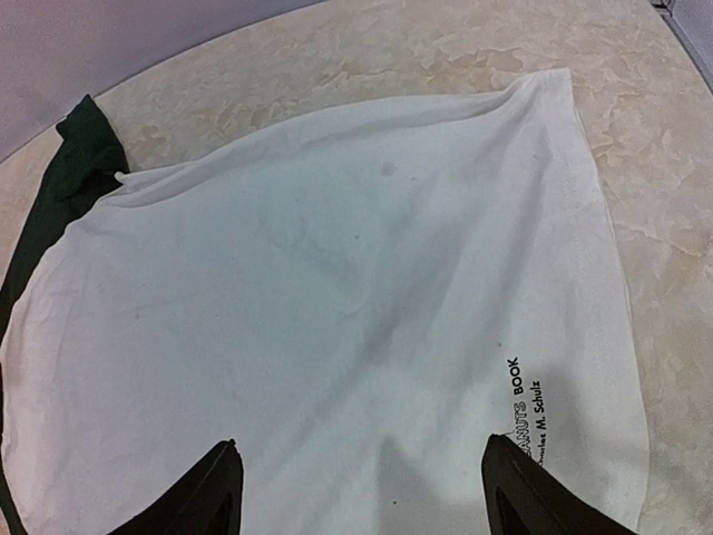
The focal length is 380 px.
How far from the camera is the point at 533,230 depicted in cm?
20.9

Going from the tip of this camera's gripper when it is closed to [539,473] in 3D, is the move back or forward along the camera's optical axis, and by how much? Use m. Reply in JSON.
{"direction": "back", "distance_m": 0.024}

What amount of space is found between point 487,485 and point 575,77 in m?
0.28

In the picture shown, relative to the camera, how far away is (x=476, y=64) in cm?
25.2

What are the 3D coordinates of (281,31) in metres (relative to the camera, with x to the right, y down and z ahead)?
(-0.075, -0.227, 0.316)

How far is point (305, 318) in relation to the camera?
0.23m

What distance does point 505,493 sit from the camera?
77 millimetres

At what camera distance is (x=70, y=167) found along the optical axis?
0.34m

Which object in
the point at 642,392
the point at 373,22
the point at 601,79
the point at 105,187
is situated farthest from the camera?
the point at 105,187

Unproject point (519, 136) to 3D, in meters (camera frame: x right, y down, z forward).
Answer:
(0.107, -0.086, 0.227)

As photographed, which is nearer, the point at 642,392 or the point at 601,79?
the point at 642,392

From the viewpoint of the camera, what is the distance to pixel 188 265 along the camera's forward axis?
263 millimetres

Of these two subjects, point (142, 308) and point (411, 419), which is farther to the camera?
point (142, 308)

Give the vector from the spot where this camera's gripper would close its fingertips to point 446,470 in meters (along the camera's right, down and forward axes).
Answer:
(0.047, 0.059, 0.091)

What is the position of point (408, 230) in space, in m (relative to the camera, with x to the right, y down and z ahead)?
(0.030, -0.022, 0.228)

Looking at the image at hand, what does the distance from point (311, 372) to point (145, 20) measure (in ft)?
1.35

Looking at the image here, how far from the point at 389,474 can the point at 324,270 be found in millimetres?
128

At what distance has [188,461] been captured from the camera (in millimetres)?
220

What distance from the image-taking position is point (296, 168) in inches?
10.29

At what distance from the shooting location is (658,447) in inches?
6.05

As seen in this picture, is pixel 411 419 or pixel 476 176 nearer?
pixel 411 419

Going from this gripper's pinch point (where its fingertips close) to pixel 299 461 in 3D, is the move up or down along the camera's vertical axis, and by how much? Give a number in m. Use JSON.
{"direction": "down", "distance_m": 0.064}

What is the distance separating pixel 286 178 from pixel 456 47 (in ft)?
0.56

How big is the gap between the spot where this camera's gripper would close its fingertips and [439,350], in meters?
0.12

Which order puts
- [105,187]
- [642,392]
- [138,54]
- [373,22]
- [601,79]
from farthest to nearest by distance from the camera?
1. [138,54]
2. [105,187]
3. [373,22]
4. [601,79]
5. [642,392]

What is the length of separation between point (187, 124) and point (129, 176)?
0.07 metres

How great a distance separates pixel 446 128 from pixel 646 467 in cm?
25.0
